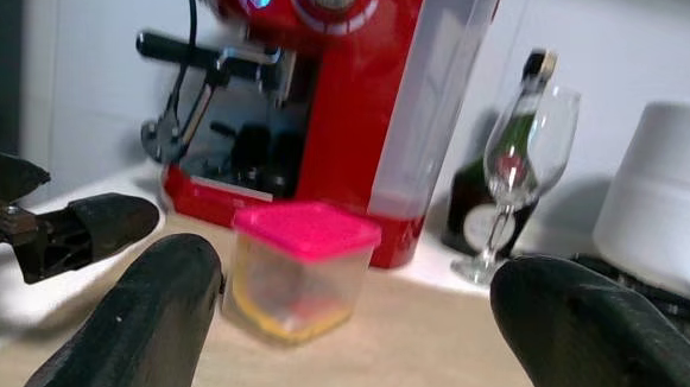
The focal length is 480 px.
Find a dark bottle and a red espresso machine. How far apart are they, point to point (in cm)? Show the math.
Dark bottle: at (472, 203), depth ≈ 56.2 cm
Red espresso machine: at (364, 37), depth ≈ 39.8 cm
Difference in the image plane ≈ 19.1 cm
Depth difference = 56.2 − 39.8 = 16.4 cm
Straight-line distance = √(difference in the image plane² + depth difference²) = √(19.1² + 16.4²) = 25.2 cm
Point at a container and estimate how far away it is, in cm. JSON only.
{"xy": [303, 252], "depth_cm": 25.9}
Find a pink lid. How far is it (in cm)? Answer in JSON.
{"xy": [311, 230], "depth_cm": 29.2}
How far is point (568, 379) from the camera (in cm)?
7.8
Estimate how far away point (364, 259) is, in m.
0.327
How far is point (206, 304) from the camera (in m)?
0.091
